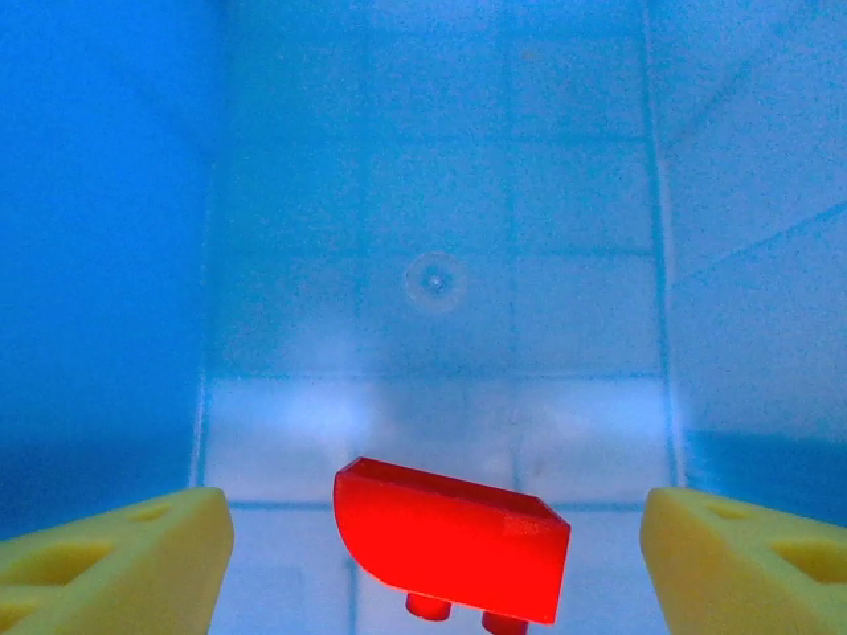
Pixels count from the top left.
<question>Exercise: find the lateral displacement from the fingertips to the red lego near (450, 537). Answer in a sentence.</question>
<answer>The lateral move that lines the hand up with the red lego near (450, 537) is 4 millimeters right.</answer>
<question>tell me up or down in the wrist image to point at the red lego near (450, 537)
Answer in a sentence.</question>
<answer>In the camera picture, the vertical way to aim at the red lego near (450, 537) is down.</answer>
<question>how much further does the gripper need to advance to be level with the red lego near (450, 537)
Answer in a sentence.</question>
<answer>The gripper's remaining advance to be level with the red lego near (450, 537) is 11 millimeters.</answer>
